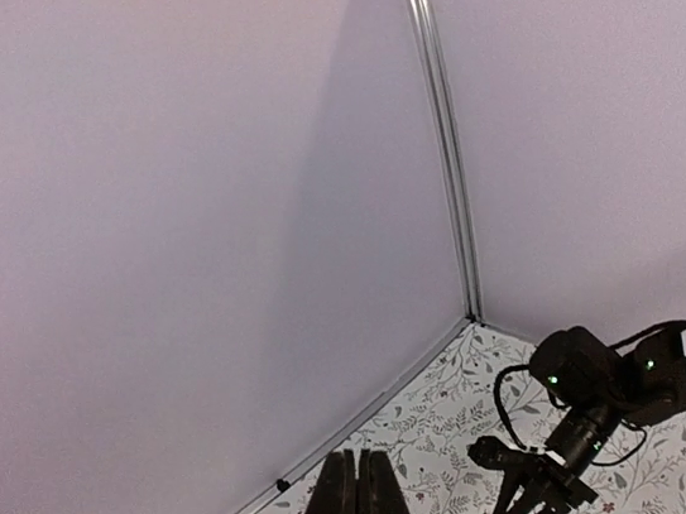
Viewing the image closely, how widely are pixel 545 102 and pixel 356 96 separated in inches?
12.12

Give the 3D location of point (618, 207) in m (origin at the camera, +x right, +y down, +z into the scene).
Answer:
(0.447, -0.079, 0.599)

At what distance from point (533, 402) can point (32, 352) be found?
2.540ft

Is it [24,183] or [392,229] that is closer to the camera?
[24,183]

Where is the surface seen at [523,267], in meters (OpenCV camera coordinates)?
(0.362, 0.021, 0.813)

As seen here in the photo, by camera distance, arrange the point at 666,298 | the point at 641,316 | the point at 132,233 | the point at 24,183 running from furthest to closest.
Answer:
the point at 641,316 > the point at 666,298 > the point at 132,233 > the point at 24,183

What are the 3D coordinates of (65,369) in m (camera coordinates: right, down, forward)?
(-0.342, 0.139, 0.443)

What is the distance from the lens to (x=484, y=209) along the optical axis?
0.823 m

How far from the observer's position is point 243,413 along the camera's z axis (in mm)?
627

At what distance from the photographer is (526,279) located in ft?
2.701

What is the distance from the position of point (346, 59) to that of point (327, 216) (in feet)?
0.812

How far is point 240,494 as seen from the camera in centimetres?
65.3

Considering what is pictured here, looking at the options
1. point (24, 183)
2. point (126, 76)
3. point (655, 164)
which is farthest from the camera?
point (655, 164)

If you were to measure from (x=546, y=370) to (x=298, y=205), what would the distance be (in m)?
0.405

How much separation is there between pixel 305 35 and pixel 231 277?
0.359m

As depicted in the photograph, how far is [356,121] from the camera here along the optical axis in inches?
25.92

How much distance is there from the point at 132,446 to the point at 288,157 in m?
0.467

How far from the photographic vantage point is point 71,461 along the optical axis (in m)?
0.456

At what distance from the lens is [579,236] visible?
683 mm

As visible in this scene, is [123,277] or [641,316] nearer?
[123,277]

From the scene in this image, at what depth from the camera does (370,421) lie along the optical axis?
2.501 ft

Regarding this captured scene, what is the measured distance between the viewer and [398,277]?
31.32 inches

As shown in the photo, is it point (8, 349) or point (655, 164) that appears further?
point (655, 164)
